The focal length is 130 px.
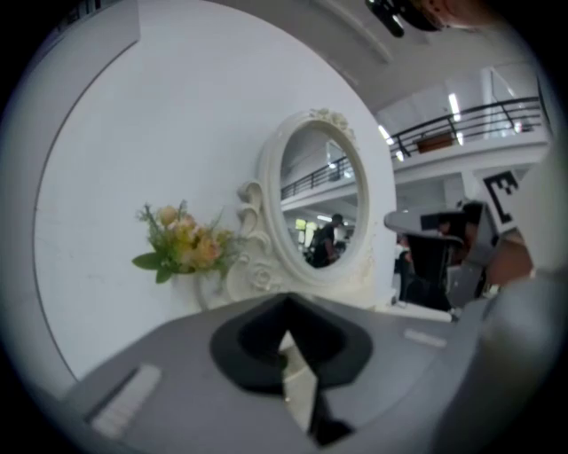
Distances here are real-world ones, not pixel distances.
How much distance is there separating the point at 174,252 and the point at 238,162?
10.40 inches

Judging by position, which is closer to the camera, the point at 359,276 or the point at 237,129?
the point at 237,129

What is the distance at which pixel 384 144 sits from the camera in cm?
87.5

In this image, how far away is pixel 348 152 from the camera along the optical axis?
21.45 inches

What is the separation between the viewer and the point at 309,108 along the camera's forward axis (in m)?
0.46

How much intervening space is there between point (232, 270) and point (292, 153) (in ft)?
1.25

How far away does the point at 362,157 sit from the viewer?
0.54 metres

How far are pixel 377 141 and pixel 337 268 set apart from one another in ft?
3.25

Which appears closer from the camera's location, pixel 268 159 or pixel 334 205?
pixel 268 159

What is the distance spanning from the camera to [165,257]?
0.17m

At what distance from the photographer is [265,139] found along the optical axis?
0.36 metres

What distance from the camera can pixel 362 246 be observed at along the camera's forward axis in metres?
0.52

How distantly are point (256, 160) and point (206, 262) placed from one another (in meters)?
0.29

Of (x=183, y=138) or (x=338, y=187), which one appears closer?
(x=183, y=138)

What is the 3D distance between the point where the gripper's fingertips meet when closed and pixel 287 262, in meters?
0.24

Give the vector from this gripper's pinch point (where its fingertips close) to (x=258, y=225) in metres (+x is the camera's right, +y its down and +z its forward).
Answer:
(-0.069, -0.057, 0.204)

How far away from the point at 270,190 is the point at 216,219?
0.486 ft

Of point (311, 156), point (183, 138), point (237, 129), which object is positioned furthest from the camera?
point (311, 156)

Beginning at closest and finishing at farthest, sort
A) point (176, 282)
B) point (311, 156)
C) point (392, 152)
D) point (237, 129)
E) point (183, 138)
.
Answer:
point (176, 282), point (183, 138), point (237, 129), point (311, 156), point (392, 152)

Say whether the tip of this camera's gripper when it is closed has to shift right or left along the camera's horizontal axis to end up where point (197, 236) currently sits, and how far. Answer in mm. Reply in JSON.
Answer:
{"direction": "left", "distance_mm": 150}

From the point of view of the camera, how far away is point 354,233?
0.57m

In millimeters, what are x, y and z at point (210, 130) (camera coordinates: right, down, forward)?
(-197, -260, 287)

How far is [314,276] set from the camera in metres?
0.38

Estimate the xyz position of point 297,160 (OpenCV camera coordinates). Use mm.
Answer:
(44, -219, 414)

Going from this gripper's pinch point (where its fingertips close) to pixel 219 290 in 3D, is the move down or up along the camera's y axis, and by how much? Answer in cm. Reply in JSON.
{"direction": "down", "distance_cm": 10.3}

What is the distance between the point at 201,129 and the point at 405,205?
5.27 m

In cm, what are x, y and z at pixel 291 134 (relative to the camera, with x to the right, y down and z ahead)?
(2.2, -27.8, 35.3)
